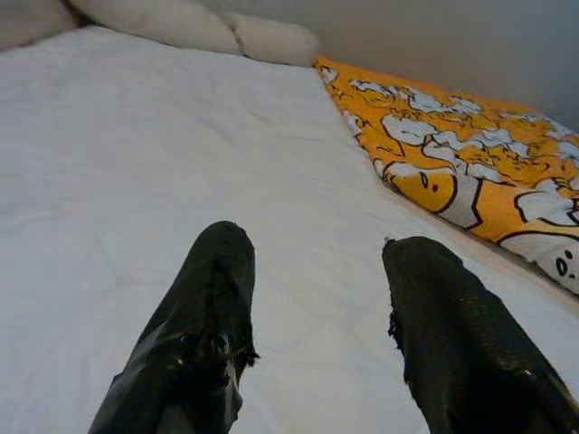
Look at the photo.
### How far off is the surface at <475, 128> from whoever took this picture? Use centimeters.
92.5 cm

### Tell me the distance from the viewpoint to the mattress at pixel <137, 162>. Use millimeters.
516 mm

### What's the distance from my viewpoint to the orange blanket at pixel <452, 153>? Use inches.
29.2 in

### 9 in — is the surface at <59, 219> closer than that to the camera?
no

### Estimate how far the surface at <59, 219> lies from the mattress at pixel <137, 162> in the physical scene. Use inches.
6.0 in

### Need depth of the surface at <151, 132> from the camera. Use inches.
23.5 in

